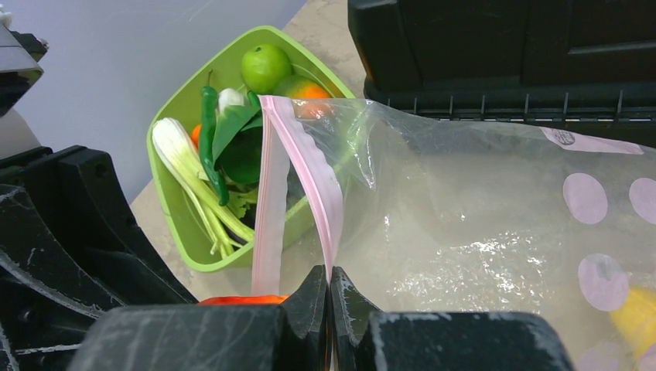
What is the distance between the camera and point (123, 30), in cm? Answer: 51
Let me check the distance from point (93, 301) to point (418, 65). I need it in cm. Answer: 26
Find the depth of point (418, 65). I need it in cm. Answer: 27
